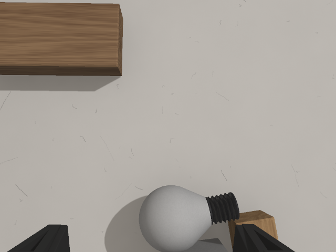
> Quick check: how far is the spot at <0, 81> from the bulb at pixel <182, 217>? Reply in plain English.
About 15.5 cm, straight-line.
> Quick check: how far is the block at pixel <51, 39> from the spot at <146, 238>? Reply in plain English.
About 13.5 cm, straight-line.
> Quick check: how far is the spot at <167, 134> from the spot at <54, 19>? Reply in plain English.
About 10.5 cm, straight-line.
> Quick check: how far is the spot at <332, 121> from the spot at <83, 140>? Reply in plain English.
About 17.4 cm, straight-line.
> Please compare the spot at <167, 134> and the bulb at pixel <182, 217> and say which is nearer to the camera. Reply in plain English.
Pretty sure it's the bulb at pixel <182, 217>.
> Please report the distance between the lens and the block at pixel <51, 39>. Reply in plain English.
Around 17.5 cm.
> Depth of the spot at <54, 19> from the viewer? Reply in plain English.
It's roughly 17.7 cm from the lens.
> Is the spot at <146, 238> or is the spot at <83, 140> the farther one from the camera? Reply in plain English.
That's the spot at <83, 140>.
